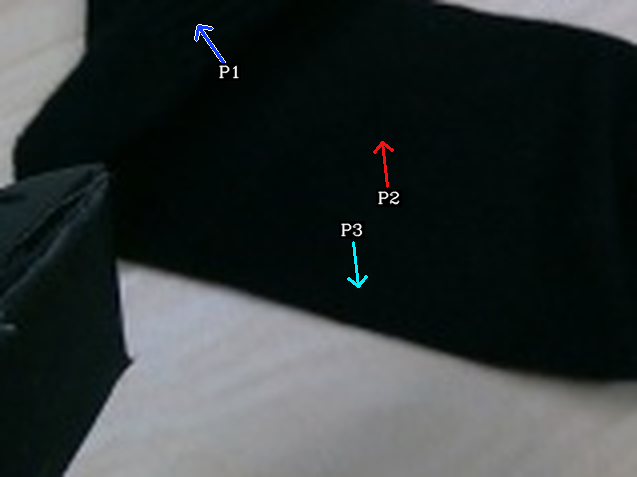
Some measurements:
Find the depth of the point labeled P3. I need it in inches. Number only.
7.2
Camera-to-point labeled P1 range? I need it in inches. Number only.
7.4
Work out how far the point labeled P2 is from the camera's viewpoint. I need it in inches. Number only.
7.5
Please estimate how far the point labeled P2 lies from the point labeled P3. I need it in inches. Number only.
1.3
